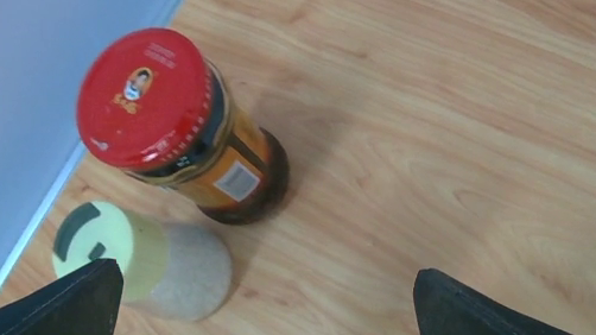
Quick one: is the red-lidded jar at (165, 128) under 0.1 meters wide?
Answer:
yes
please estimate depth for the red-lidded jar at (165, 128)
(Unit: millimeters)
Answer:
216
